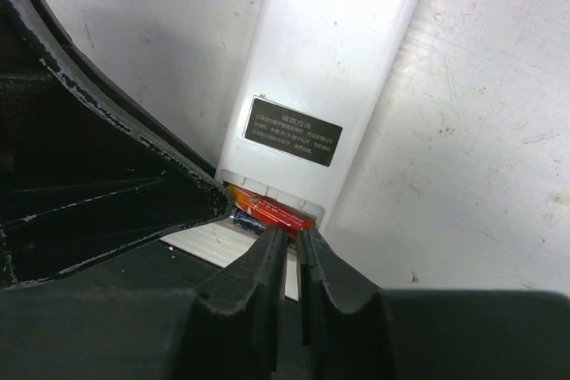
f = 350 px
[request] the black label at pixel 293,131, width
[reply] 17 mm
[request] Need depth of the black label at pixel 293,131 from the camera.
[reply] 138 mm
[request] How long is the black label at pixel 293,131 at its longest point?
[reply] 37 mm
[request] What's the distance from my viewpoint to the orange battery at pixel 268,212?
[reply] 152 mm
